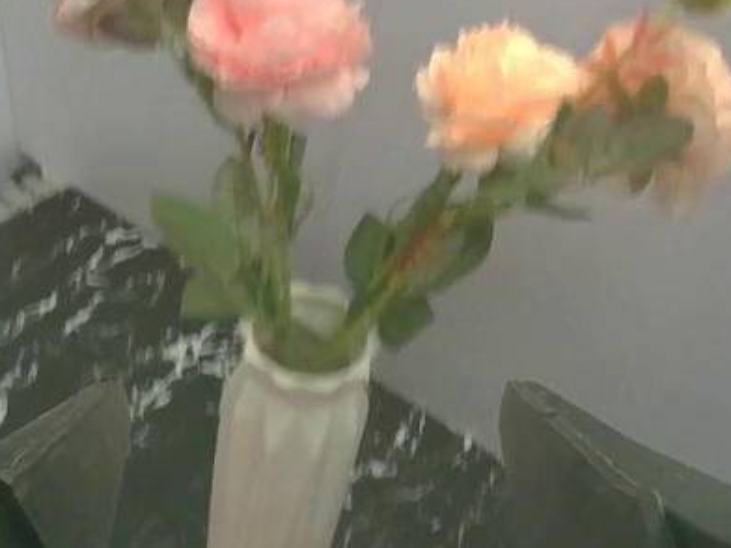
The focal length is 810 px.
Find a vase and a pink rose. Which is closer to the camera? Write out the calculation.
Vase: pixel (291, 414), depth ≈ 40.2 cm
Pink rose: pixel (280, 38), depth ≈ 30.5 cm
Comparison: 30.5 < 40.2
Answer: pink rose
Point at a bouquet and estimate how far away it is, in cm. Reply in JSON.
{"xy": [551, 122], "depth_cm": 31.5}
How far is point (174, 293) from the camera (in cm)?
75.2
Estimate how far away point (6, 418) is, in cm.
62.6
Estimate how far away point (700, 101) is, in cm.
30.5
